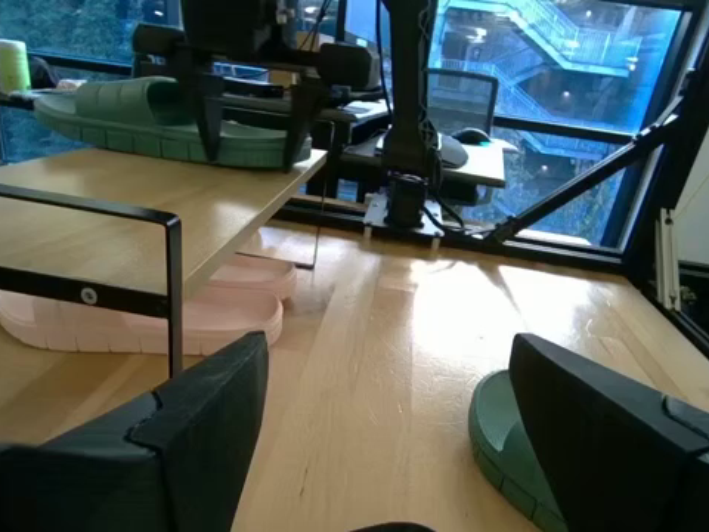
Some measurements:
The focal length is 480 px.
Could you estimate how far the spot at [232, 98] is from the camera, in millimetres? 1120 mm
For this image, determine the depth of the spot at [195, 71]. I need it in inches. 14.7 in
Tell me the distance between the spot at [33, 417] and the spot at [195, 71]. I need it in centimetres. 28.0 cm
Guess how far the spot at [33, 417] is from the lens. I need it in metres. 0.327 m
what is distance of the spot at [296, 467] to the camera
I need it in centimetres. 31.9 cm
